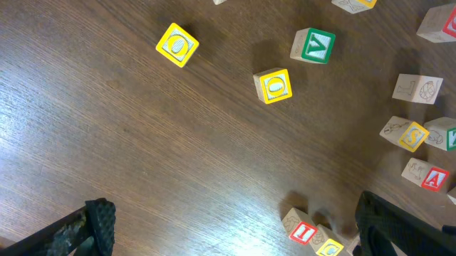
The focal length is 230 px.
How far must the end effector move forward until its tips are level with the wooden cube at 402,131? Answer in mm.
177 millimetres
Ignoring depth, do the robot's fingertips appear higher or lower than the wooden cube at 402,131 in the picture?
lower
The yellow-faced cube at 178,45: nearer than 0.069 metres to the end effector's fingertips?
no
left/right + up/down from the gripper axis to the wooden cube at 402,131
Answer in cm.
right: 21.1 centimetres / down: 5.4 centimetres
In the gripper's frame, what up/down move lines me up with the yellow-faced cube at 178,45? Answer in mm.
up: 47 millimetres
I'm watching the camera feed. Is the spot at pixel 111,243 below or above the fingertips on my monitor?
below
